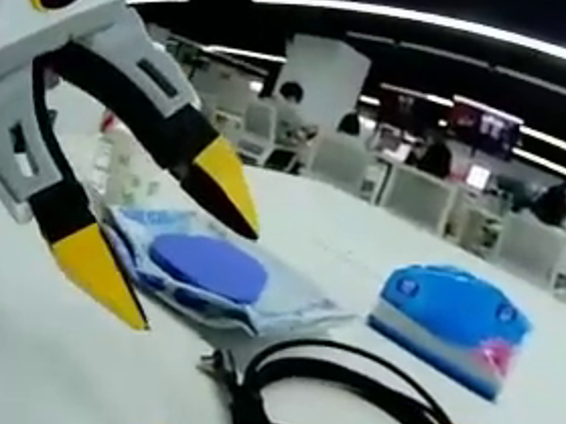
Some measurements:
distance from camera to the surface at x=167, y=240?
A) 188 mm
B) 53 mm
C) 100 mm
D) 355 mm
D) 355 mm

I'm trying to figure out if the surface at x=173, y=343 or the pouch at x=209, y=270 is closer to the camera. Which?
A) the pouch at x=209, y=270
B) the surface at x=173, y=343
B) the surface at x=173, y=343

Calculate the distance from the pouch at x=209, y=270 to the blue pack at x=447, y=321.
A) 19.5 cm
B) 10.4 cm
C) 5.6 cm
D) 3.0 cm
A) 19.5 cm

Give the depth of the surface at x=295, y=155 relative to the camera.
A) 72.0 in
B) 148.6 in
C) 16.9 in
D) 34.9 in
B) 148.6 in

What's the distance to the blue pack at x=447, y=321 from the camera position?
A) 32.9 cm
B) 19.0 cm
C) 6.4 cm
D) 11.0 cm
A) 32.9 cm

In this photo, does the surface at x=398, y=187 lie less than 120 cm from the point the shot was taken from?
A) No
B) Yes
A) No

